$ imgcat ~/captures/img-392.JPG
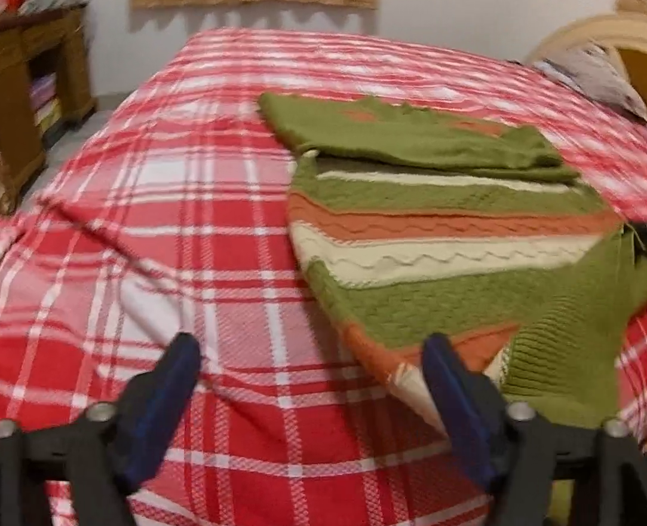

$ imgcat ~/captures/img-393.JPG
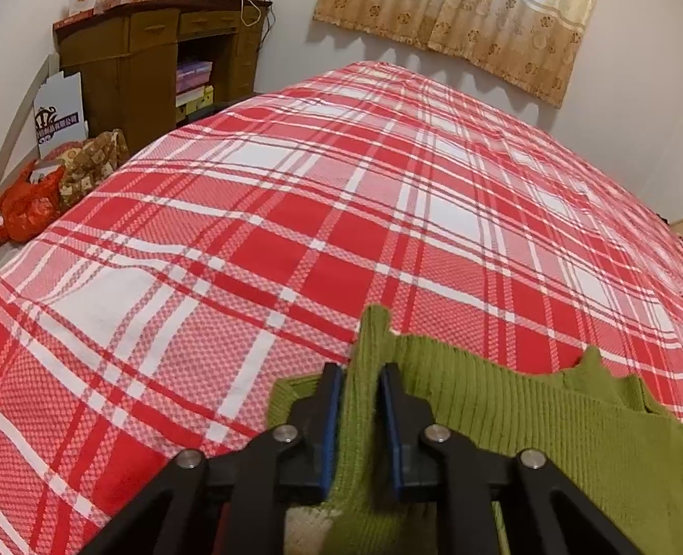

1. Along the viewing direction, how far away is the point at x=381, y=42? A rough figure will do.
Its depth is about 148 centimeters.
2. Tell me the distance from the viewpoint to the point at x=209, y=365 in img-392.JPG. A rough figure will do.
Around 18 centimeters.
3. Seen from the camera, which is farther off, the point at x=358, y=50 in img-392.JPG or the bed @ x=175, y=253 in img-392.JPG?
That's the point at x=358, y=50 in img-392.JPG.
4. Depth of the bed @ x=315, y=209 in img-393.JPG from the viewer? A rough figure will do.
It's 19 centimeters away.
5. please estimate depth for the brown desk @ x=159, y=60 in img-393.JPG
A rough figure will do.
Estimated at 90 centimeters.
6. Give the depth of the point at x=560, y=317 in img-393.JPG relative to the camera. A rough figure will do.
It's roughly 19 centimeters from the lens.
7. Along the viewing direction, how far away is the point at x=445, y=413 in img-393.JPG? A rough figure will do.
11 centimeters.
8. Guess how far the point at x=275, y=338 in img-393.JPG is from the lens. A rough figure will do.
Around 12 centimeters.
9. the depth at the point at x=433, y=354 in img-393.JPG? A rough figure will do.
About 13 centimeters.
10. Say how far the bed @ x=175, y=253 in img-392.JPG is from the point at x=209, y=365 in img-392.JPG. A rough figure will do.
Approximately 8 centimeters.
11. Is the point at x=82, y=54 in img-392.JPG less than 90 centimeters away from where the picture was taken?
No
